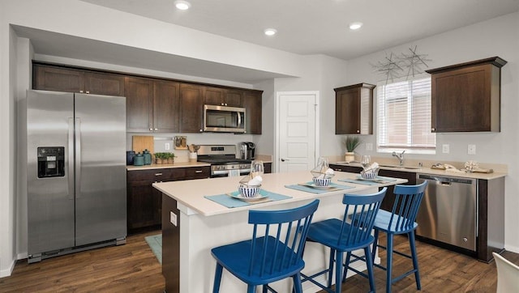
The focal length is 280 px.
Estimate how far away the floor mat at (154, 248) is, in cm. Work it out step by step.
Endpoints: (159, 233), (159, 263)
True size: about 35.8 cm
Apparent size = 263 - 233 = 30 px
Distance = focal length * true size / apparent size = 280 * 35.8 / 30 = 334.1 cm
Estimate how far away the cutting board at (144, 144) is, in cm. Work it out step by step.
Endpoints: (131, 144), (154, 144)
True size: about 34.4 cm
Apparent size = 154 - 131 = 23 px
Distance = focal length * true size / apparent size = 280 * 34.4 / 23 = 418.8 cm
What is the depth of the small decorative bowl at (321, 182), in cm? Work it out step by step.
Endpoints: (312, 181), (331, 182)
True size: about 14.8 cm
Apparent size = sqrt((331 - 312)^2 + (182 - 181)^2) = 19 px
Distance = focal length * true size / apparent size = 280 * 14.8 / 19 = 218.1 cm
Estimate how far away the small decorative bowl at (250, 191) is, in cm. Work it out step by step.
Endpoints: (238, 191), (259, 192)
True size: about 13.3 cm
Apparent size = sqrt((259 - 238)^2 + (192 - 191)^2) = 21 px
Distance = focal length * true size / apparent size = 280 * 13.3 / 21 = 177.3 cm
